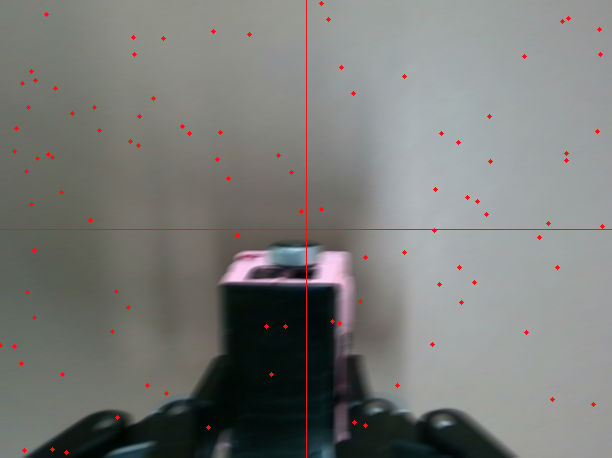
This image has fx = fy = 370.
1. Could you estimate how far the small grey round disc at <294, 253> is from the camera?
5.6 in
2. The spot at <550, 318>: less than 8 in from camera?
yes
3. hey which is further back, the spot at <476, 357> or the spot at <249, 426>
the spot at <476, 357>
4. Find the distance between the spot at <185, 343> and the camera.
7.2 in
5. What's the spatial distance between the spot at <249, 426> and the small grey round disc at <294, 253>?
2.6 in
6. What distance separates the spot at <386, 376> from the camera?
6.9 in
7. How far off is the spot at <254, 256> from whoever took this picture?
6.3 in
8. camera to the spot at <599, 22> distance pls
6.0 in
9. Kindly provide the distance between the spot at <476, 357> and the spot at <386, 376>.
1.7 in
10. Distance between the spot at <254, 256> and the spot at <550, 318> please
5.3 in
